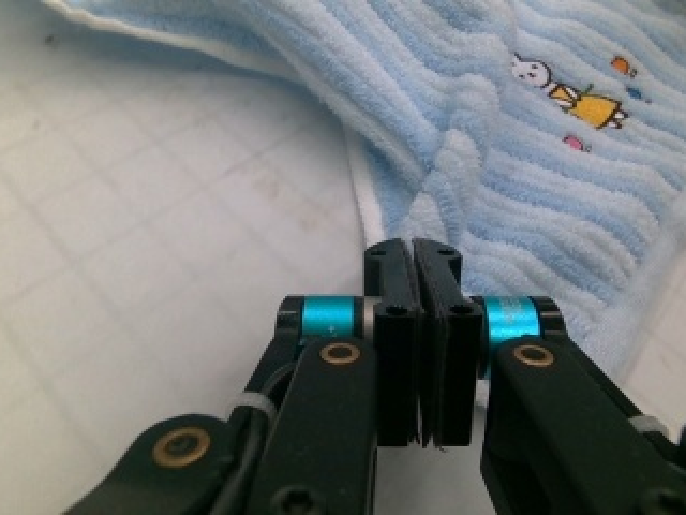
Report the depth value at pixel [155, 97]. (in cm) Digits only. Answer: 15.6
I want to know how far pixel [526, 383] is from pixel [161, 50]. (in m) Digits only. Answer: 0.169
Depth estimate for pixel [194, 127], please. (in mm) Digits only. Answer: 150
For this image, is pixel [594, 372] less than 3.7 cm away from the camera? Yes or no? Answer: No.
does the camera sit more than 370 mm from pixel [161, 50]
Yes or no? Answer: No.
